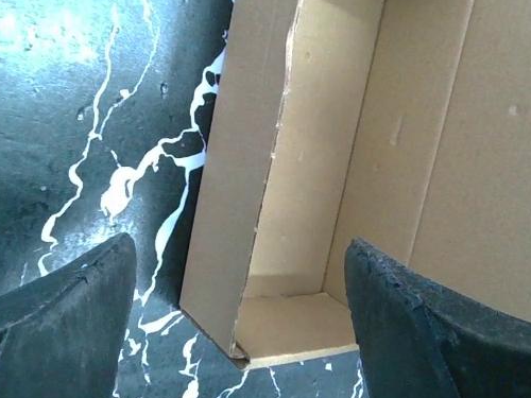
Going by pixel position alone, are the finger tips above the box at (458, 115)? No
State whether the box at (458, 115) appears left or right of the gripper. Right
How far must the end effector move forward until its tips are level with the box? Around 2.9 in
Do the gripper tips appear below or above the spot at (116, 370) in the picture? Above
